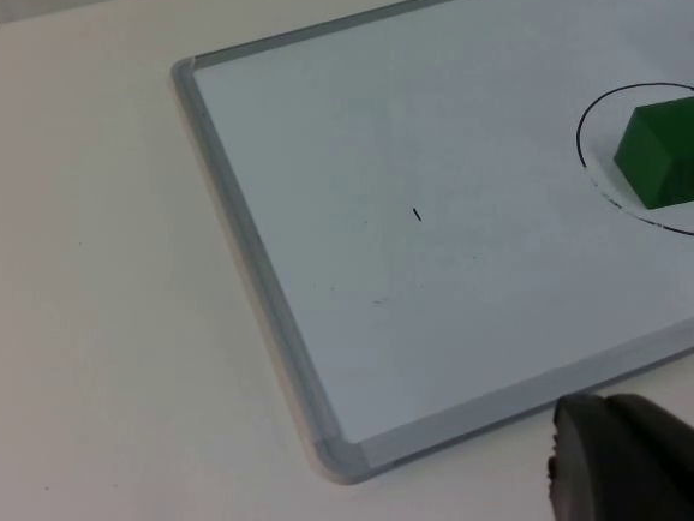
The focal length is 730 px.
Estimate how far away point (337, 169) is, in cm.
54.5
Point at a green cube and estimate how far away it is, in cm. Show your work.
Position in the image: (654, 154)
Edge pixels: (654, 105), (654, 208)
Span in the image = 208 - 105 = 103 px
Physical span ≈ 6.9 cm
Distance from the camera = focal length × physical span / span in the image = 730 × 6.9 / 103 = 48.9 cm
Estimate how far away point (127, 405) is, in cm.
43.1
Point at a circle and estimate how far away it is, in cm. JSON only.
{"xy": [604, 119], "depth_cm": 56.3}
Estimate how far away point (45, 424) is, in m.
0.426
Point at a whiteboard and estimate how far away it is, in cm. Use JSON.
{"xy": [460, 265], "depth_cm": 48.2}
